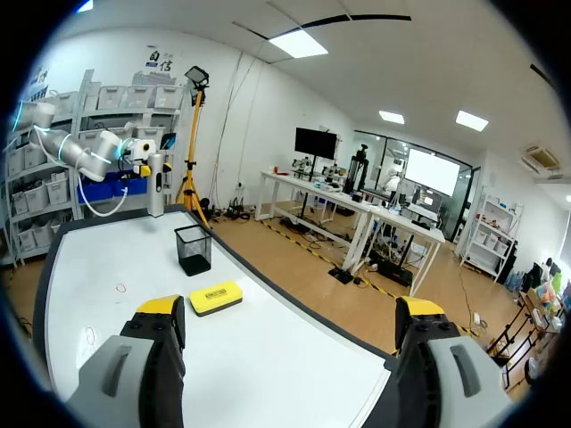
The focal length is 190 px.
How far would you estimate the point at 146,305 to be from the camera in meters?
0.067

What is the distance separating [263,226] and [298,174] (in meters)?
1.075

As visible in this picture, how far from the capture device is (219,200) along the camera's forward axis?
9.272 feet

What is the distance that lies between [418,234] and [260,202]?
2.177 m

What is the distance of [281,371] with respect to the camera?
0.755 feet

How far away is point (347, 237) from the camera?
2.887 meters

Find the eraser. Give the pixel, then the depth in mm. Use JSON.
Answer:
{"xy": [215, 297], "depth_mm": 328}

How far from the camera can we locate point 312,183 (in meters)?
2.385

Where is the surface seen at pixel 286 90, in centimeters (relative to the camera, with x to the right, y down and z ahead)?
(-6.3, -240.8, 295.3)

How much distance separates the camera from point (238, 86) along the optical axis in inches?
88.50

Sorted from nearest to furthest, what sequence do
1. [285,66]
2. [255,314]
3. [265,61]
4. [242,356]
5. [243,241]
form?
[242,356] < [255,314] < [243,241] < [265,61] < [285,66]

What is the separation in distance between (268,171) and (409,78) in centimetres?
265.8

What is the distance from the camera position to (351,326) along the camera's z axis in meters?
1.230

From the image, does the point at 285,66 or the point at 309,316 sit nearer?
the point at 309,316

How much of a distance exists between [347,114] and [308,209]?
3.250m

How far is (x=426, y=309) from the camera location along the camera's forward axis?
66 mm

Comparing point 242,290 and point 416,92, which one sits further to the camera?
point 416,92

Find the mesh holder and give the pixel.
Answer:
(193, 250)

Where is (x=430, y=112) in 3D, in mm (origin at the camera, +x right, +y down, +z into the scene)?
(2795, -2105, 2514)
